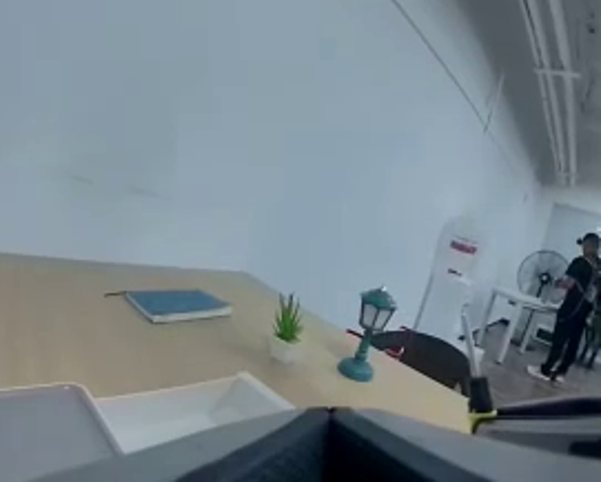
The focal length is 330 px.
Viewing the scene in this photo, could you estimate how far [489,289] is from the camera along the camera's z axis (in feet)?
12.625

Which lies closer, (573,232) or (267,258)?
(267,258)

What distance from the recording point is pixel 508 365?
10.964 feet

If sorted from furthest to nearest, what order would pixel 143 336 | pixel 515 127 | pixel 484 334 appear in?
pixel 484 334, pixel 515 127, pixel 143 336

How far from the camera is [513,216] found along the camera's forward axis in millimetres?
3892

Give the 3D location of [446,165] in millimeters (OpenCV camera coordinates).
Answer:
(1045, -544, 2233)

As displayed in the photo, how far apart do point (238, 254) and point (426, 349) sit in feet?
2.935

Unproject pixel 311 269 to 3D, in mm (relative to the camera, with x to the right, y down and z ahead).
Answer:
(50, 133, 1533)

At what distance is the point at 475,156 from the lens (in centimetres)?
257.1

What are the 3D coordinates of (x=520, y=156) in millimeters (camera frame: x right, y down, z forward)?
(2704, -1050, 3584)

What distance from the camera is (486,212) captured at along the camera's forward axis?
310.2 centimetres

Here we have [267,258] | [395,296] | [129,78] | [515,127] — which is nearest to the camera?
[129,78]

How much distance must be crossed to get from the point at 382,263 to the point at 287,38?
4.395ft

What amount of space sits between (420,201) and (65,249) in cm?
193.3

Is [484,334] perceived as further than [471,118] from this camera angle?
Yes

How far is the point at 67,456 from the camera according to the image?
20.5 cm

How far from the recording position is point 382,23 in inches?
56.03

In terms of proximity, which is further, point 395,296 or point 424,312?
point 424,312

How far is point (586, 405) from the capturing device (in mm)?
170

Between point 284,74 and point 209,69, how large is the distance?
1.008 feet

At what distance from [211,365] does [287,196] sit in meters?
0.866

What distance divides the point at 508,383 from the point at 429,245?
190.3 centimetres

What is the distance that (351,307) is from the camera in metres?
1.855
